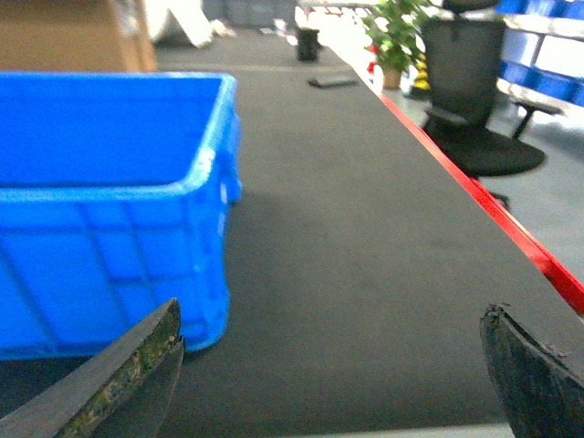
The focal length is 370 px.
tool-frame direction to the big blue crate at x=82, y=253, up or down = down
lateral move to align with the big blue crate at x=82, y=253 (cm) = left by 16.2
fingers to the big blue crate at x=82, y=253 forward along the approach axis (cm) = 13.2
